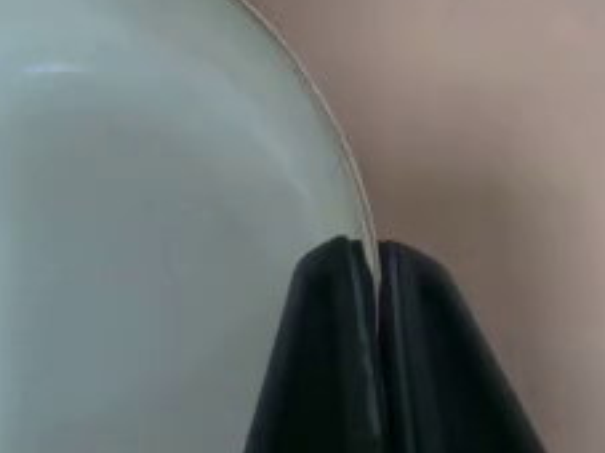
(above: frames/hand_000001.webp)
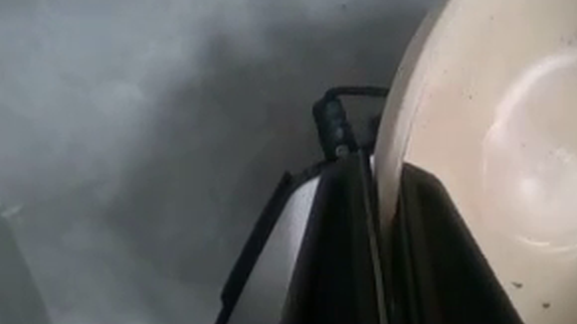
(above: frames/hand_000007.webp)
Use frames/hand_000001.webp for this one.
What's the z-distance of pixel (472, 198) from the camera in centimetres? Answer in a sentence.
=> It's 17.0 cm away.
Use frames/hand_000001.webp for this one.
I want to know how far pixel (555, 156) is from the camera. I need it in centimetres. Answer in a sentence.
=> I'd say 17.0 cm.
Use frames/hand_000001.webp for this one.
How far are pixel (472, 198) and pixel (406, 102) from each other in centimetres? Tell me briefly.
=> Looks like 2.5 cm.
